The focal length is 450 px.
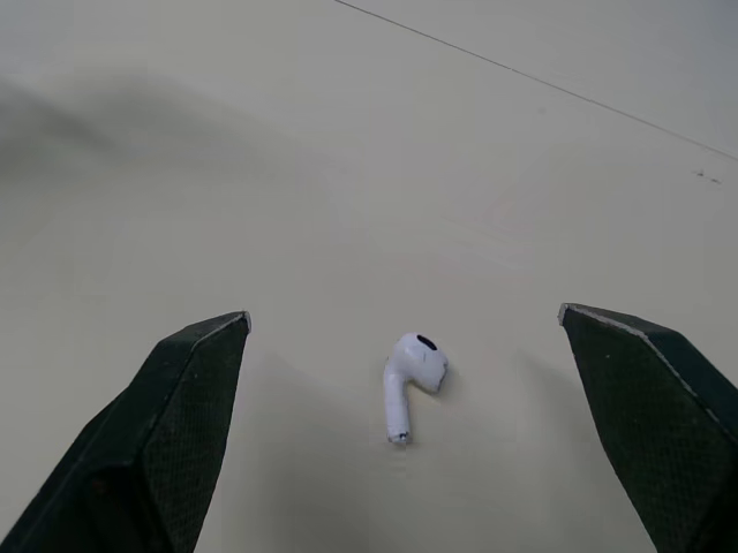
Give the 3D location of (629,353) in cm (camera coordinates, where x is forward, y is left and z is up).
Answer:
(7.6, -4.4, -1.3)

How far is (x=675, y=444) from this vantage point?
64 mm

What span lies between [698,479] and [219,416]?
0.07 metres

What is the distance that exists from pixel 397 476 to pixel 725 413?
0.08m

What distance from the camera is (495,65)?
0.27 metres

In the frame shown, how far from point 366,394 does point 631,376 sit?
0.08 metres

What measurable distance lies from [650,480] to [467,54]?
26.8 centimetres

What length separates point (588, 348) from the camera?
0.09m

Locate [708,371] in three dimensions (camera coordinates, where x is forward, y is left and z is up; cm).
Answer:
(6.5, -5.0, -1.4)

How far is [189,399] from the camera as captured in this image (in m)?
0.07

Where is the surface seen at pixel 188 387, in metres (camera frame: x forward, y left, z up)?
(0.068, 0.028, -0.017)

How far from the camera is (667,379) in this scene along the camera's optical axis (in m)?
0.07

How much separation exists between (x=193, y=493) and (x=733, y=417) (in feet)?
0.25

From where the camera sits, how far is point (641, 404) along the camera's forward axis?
0.236ft

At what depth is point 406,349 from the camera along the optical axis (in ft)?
0.44

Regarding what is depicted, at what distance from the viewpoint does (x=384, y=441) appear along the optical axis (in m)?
0.13

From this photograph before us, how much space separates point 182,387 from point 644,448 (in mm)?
73

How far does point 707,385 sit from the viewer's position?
0.207 ft
